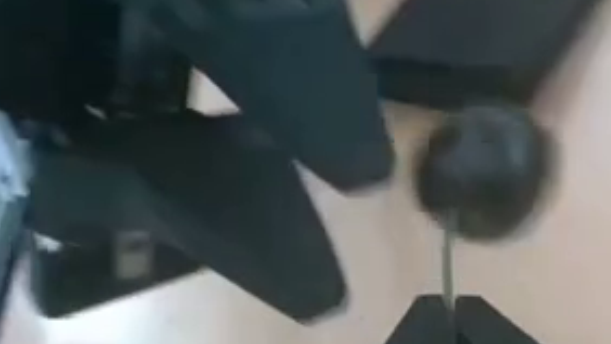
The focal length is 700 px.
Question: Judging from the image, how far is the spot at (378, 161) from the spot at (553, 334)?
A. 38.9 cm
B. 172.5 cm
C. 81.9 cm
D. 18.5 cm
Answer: D

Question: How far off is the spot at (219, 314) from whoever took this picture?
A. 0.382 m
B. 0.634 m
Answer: A

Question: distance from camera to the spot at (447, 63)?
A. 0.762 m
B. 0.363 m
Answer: B

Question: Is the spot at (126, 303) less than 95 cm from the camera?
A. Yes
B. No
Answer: A

